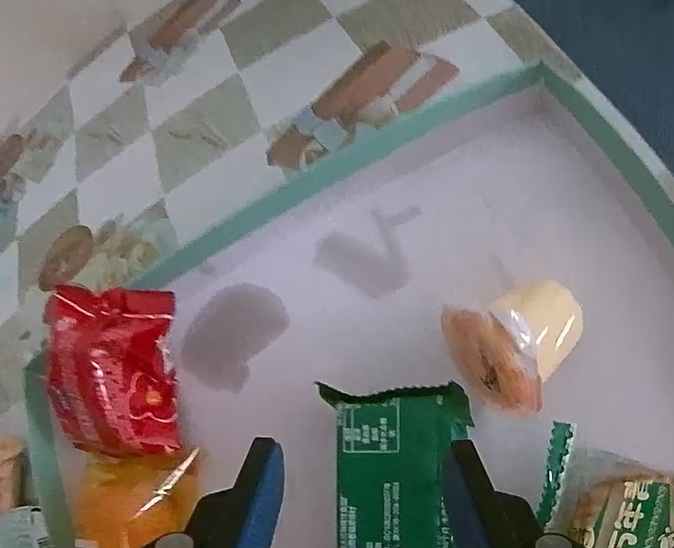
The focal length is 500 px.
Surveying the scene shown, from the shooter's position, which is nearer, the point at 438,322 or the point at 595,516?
the point at 595,516

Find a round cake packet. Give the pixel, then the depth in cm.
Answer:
(641, 512), 12.1 cm

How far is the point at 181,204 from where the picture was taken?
0.260 m

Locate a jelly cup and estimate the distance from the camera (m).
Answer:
[524,335], 0.134 m

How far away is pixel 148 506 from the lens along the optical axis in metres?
0.170

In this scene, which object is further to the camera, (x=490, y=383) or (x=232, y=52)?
(x=232, y=52)

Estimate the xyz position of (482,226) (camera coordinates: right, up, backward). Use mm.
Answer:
(59, 20, -197)

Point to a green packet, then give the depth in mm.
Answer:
(396, 496), 145 mm

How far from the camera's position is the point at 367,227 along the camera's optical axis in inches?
8.45

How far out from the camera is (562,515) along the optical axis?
0.451ft

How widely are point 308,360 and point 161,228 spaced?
0.118m

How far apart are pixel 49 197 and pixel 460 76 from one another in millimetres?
283

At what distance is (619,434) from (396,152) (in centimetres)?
14.3

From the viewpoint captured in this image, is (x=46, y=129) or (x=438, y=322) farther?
(x=46, y=129)

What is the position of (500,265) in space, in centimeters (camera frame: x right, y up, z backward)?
(6.4, 0.4, -18.9)

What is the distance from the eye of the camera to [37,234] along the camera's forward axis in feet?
1.003

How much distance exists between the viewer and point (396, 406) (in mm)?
156

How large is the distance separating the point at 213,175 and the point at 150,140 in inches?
2.72

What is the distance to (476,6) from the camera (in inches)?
9.58

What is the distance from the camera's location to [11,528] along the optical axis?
189 millimetres
